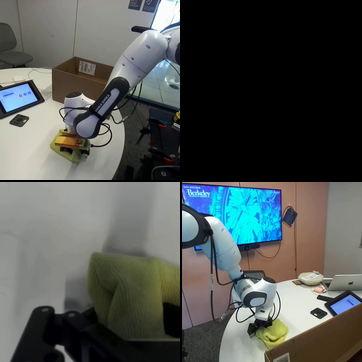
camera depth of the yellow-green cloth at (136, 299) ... 4.3 in.
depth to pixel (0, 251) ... 6.3 in.
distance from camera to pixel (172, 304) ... 5.2 in.
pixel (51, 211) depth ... 5.7 in.
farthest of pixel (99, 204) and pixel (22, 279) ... Pixel (22, 279).
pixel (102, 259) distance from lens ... 5.0 in.
